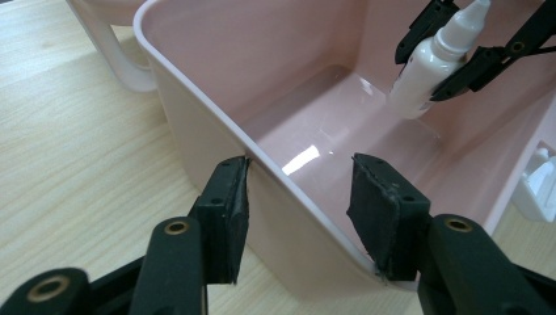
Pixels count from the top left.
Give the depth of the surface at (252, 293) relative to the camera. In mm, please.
Around 185 millimetres.
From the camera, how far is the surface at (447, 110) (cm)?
Around 25.2 centimetres.
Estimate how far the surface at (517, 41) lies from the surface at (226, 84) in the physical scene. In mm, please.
Around 174 millimetres.
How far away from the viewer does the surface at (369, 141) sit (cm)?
Around 26.0 centimetres.
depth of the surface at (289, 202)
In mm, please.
Around 92 millimetres.
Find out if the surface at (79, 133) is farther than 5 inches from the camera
Yes.
